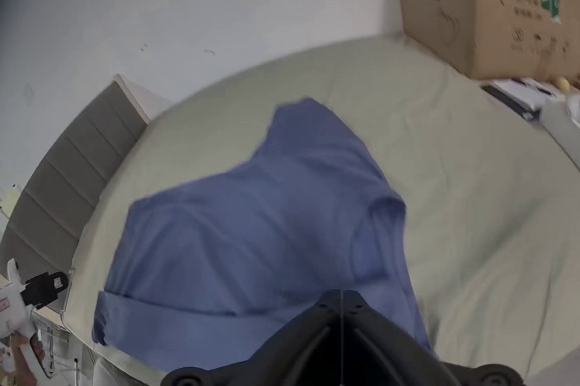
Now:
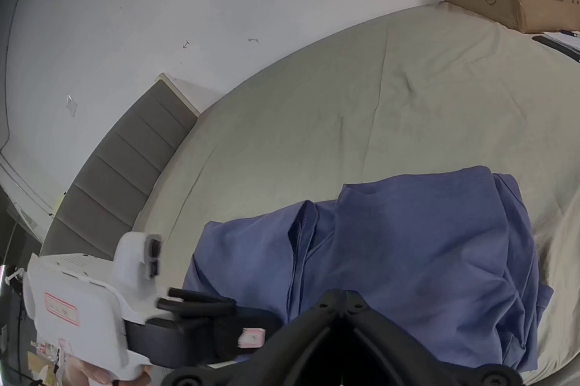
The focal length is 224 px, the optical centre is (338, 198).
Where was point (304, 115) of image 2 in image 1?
[244, 153]
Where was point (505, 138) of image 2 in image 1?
[423, 206]
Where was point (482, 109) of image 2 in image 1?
[407, 172]
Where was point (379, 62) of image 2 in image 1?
[323, 101]
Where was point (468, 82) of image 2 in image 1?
[402, 138]
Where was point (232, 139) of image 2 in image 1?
[176, 164]
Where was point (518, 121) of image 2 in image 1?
[440, 187]
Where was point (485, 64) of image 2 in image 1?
[423, 117]
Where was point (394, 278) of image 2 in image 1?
hidden
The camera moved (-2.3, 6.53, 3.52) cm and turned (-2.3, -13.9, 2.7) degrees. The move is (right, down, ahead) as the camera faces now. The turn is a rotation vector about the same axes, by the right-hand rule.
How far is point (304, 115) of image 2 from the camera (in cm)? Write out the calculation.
In image 1: (244, 153)
Lens distortion: too large to triangulate
Depth ≈ 43.7 cm
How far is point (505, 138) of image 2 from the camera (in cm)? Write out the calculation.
In image 1: (423, 206)
Lens distortion: too large to triangulate
Depth ≈ 21.5 cm
